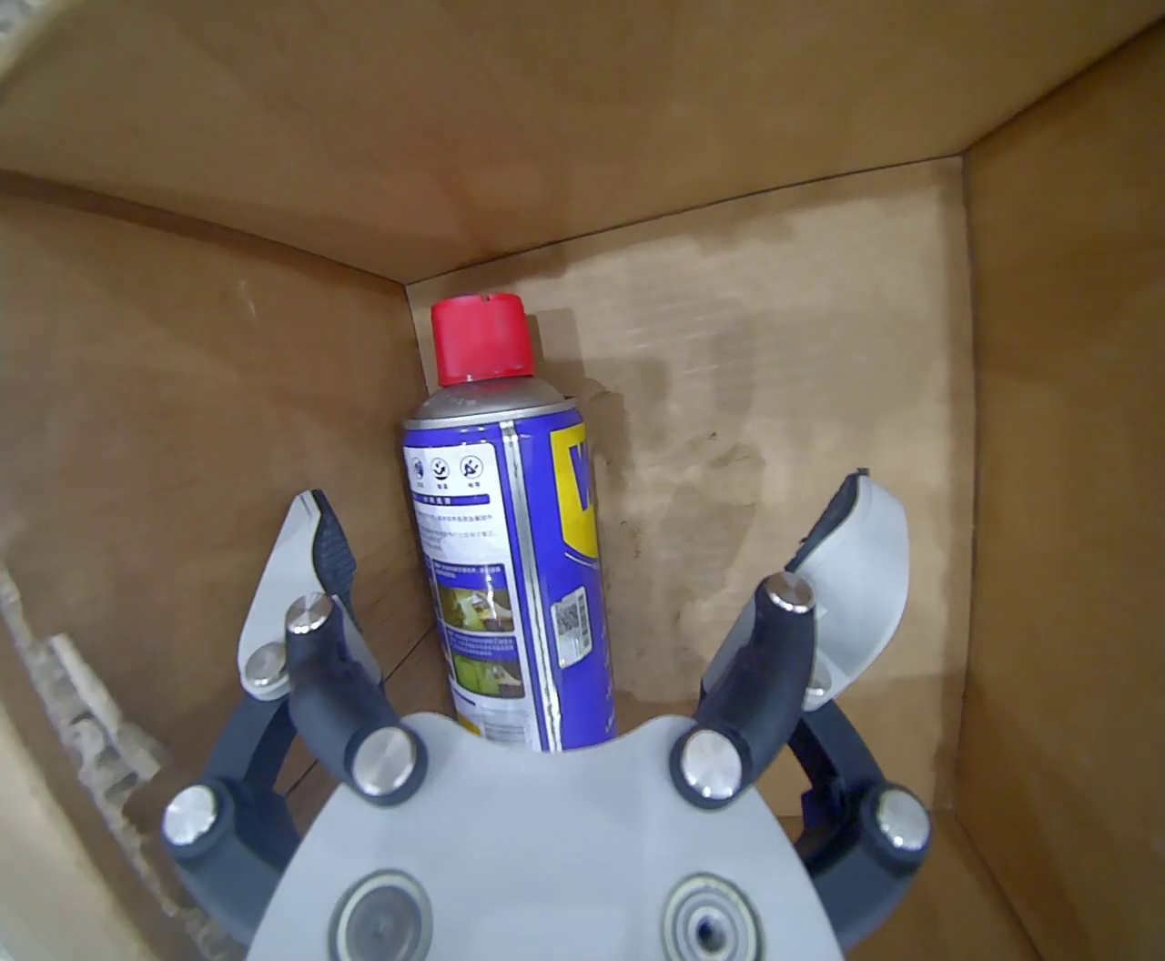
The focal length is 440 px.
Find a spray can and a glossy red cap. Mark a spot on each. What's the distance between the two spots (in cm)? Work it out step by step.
Spray can: pixel (495, 451), depth ≈ 12.9 cm
Glossy red cap: pixel (479, 331), depth ≈ 13.9 cm
Offset in the image plane ≈ 4.0 cm
Depth offset = 13.9 - 12.9 = 1.0 cm
Distance = √(offset in the image plane² + depth offset²) = √(4.0² + 1.0²) = 4.1 cm
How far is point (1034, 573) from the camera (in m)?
0.134
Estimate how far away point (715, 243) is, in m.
0.160
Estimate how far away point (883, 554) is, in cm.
8.1
